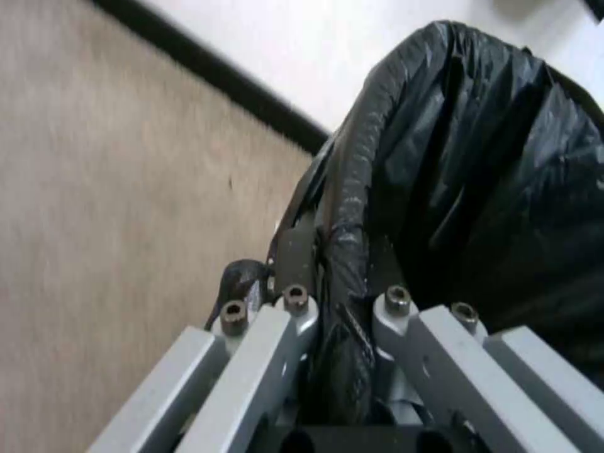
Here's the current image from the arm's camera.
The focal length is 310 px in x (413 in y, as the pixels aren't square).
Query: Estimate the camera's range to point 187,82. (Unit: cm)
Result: 53.5 cm
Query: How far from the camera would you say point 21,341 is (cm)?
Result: 30.5 cm
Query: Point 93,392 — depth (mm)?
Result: 315 mm
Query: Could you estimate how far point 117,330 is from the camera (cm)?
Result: 34.3 cm
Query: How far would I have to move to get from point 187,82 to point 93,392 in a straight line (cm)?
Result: 38.9 cm
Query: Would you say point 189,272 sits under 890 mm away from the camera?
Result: yes
